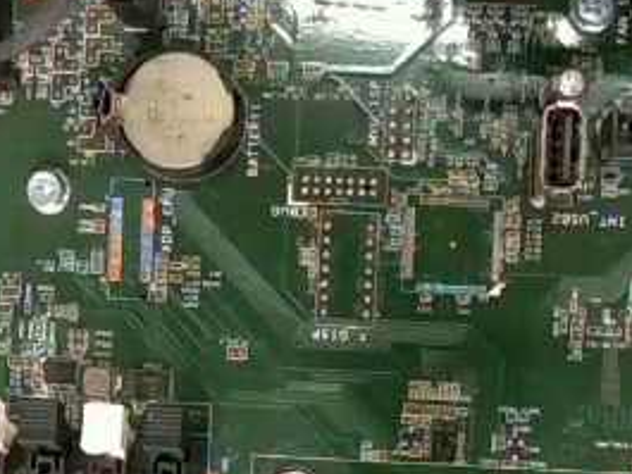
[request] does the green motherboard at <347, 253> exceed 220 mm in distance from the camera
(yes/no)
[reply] No
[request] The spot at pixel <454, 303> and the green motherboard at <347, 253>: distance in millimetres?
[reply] 21 mm
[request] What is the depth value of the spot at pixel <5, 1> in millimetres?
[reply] 178 mm
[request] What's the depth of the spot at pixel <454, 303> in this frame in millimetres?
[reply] 165 mm
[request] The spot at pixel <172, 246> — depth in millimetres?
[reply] 172 mm
